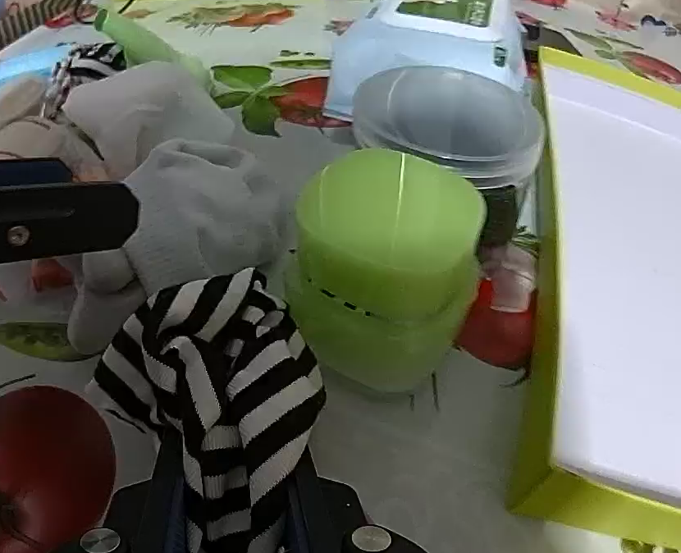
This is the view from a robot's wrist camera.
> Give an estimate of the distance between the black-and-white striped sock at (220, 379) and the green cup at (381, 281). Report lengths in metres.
Close to 0.044 m.
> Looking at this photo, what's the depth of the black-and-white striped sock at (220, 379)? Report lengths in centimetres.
Estimated at 10.7 cm.
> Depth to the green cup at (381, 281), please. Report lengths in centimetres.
12.0 cm from the camera.
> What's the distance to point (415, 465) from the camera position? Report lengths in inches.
5.7 in from the camera.
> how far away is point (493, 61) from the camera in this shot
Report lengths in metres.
The camera is 0.210 m from point (493, 61).
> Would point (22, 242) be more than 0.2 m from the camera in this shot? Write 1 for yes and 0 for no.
0
